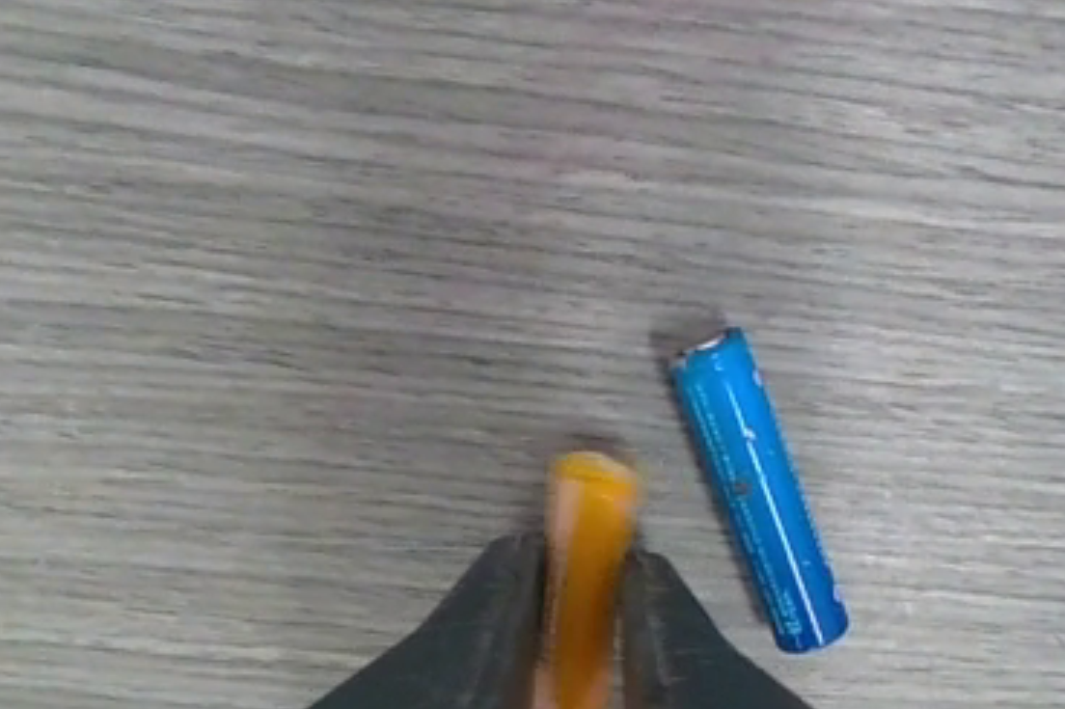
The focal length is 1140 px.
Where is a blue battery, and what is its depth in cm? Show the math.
Pixel: (762, 490)
Endpoints: (701, 341), (819, 646)
Size in the image = sqrt((819 - 701)**2 + (646 - 341)**2) = 327 px
True size ~ 4.3 cm
Depth = focal length * true size / size in the image = 1140 * 4.3 / 327 = 15.0 cm
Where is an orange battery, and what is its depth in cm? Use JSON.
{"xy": [586, 519], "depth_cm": 14.3}
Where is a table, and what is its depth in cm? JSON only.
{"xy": [99, 91], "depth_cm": 13.6}
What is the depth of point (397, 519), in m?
0.149
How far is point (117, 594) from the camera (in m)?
0.148
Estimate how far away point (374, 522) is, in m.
0.148
